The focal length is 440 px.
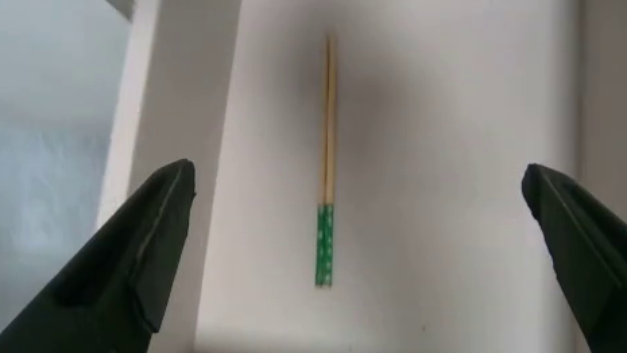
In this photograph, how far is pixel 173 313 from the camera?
36.8 centimetres

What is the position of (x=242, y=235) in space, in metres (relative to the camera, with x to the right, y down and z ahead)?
(-0.067, 0.056, 0.419)

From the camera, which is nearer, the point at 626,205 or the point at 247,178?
the point at 626,205

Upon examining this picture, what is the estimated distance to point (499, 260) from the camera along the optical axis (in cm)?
37.8

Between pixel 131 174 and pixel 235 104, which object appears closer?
pixel 131 174

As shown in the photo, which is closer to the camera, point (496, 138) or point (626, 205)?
point (626, 205)

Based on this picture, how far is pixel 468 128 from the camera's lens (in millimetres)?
398

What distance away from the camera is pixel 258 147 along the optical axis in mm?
434

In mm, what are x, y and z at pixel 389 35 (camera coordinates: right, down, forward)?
(72, -134, 420)

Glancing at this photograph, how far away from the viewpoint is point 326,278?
39.8cm

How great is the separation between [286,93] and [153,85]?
0.15m

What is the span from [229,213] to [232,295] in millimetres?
77

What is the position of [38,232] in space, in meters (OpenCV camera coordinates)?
(-0.546, 0.112, 0.888)

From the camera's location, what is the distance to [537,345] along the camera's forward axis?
360mm

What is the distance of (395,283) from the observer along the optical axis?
0.39m

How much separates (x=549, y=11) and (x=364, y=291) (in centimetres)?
30.0

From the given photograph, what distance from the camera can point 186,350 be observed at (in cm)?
39.1

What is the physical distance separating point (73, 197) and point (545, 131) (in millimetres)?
850

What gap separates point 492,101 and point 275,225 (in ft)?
0.75

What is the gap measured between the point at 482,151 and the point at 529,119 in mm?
50

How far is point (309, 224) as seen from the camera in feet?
1.36
